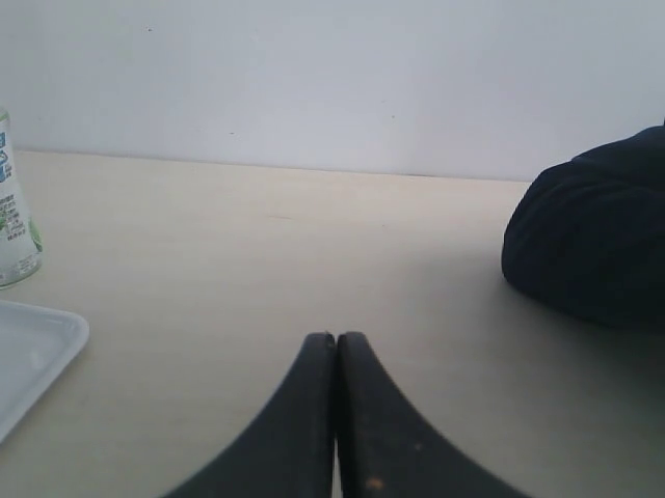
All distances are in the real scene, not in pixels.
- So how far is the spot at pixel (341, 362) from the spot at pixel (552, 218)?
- I get 39 cm.
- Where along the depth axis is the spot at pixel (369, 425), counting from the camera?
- Roughly 8 cm.
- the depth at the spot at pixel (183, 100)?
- The spot at pixel (183, 100) sits about 67 cm away.
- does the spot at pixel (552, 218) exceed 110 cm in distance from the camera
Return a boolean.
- false
